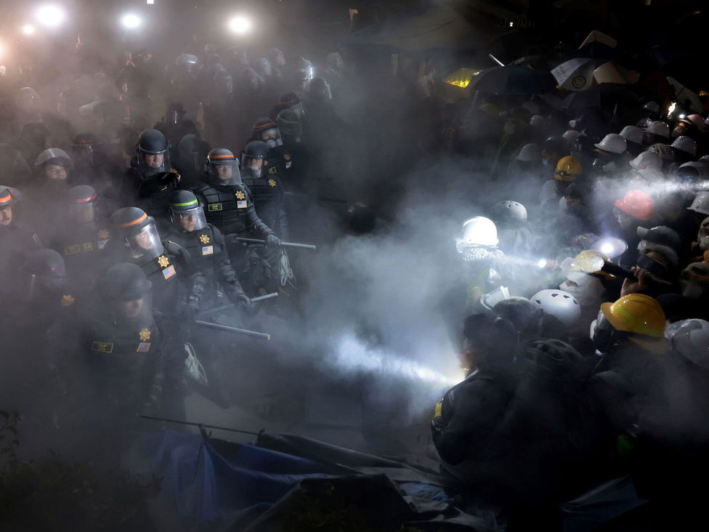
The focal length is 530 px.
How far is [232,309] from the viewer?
708 cm

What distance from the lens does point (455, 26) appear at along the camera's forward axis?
49.1 feet

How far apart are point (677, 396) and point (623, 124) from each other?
365 inches

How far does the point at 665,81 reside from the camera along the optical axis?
41.5 feet

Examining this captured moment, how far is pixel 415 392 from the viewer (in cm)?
661

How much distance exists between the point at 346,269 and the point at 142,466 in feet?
18.0

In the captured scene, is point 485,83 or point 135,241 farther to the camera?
point 485,83

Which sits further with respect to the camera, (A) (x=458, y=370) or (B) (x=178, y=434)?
(A) (x=458, y=370)

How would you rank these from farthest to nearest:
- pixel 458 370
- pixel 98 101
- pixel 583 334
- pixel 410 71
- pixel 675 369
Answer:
pixel 410 71 > pixel 98 101 > pixel 458 370 > pixel 583 334 > pixel 675 369

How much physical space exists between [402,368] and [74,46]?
12968 mm

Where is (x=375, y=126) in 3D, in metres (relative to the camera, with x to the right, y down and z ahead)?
(0.58, -3.93, 14.94)

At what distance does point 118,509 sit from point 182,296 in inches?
125

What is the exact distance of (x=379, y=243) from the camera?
9299 millimetres

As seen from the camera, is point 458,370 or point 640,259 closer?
point 640,259

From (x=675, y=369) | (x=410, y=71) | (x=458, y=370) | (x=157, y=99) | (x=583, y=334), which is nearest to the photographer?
(x=675, y=369)

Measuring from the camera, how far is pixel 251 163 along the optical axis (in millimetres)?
9212

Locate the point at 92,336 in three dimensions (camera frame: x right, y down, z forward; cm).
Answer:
(-241, 64, 484)

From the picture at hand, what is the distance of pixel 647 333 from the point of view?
438cm

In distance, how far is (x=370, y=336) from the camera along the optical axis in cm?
754

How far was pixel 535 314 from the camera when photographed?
5.10 m

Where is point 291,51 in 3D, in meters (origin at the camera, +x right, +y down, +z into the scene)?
(-2.52, -8.57, 21.17)

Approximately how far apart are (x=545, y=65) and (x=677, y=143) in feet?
18.6

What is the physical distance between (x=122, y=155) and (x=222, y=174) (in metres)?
3.29
